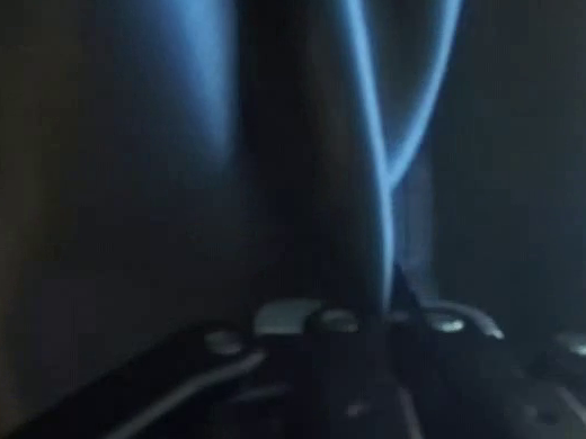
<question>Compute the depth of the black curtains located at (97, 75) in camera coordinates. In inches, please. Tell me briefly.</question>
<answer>In this image, the depth of the black curtains located at (97, 75) is roughly 6.0 inches.</answer>
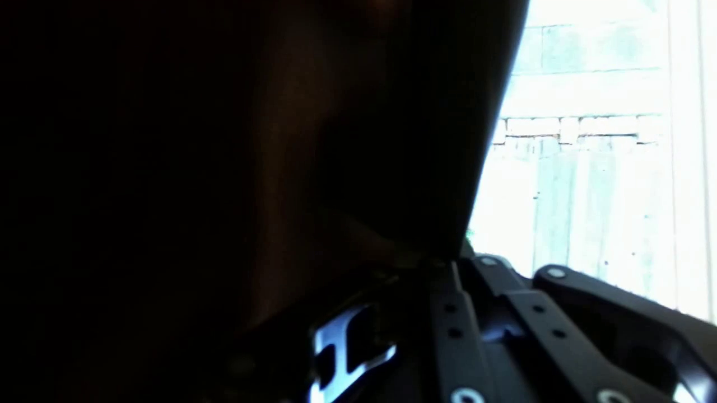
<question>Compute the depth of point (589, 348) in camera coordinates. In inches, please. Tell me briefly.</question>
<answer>In this image, the depth of point (589, 348) is roughly 3.3 inches.</answer>
